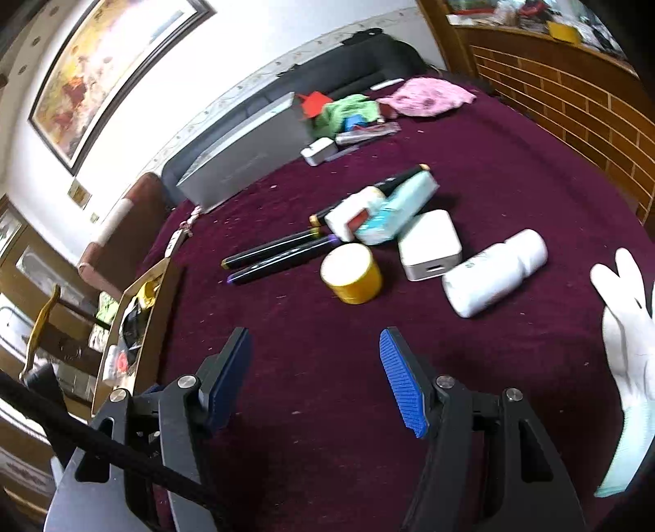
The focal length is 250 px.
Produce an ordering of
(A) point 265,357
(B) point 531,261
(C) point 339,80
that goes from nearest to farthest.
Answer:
(B) point 531,261 → (A) point 265,357 → (C) point 339,80

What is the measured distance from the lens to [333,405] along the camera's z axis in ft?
0.530

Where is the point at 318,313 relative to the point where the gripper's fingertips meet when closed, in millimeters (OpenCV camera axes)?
(2, 1, 88)

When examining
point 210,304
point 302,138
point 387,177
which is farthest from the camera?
point 302,138

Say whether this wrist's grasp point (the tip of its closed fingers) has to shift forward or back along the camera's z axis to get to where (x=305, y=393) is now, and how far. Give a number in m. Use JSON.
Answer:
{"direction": "forward", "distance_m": 0.048}

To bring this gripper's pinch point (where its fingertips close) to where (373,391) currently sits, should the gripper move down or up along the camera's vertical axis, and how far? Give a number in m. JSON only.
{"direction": "down", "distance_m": 0.046}

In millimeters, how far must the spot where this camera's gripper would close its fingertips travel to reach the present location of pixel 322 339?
74

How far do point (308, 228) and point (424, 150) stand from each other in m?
0.180

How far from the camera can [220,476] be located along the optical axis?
6.22 inches

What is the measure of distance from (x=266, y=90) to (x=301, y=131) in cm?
114.1

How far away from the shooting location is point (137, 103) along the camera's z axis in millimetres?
1160

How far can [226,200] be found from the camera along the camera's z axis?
0.489 metres

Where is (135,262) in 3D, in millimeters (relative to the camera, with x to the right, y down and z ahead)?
(-1110, -49, 1276)

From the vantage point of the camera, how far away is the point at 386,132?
1.104ft

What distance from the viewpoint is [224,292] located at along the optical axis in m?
0.306

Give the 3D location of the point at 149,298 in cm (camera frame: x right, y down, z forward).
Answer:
(-30.3, 5.2, 38.8)

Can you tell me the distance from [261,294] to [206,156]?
18.98 inches

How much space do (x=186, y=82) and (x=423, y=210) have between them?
1767mm

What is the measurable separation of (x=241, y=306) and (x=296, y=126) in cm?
30.8

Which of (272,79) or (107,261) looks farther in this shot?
(272,79)

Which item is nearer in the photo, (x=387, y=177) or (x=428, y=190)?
(x=428, y=190)

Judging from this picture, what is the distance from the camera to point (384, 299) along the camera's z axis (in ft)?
0.630

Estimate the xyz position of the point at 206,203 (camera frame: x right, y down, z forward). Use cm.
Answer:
(-23.2, -14.1, 48.9)

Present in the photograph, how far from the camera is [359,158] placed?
0.335 metres

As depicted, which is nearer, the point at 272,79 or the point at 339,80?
the point at 339,80

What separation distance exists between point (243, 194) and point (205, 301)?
0.233 meters

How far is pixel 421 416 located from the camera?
63mm
